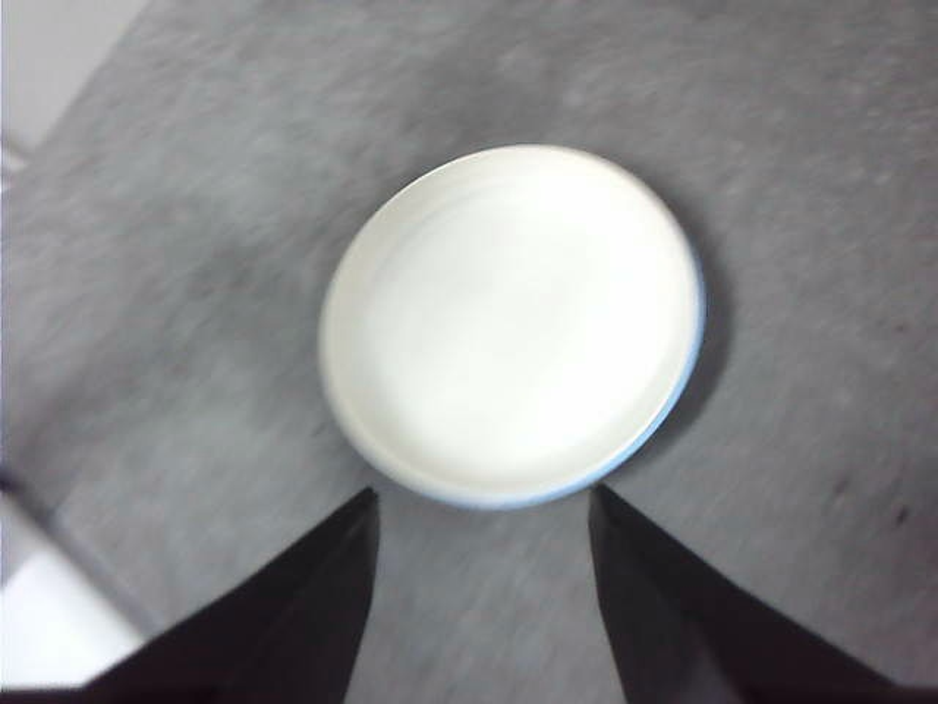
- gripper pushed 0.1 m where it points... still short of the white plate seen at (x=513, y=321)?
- yes
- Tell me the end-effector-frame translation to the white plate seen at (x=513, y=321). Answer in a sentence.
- Go 1.8 cm to the right, 4.6 cm down and 24.4 cm forward.
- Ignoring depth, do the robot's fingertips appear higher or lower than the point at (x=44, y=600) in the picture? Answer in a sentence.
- The robot's fingertips are higher in the picture.
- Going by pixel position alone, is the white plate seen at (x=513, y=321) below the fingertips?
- No.
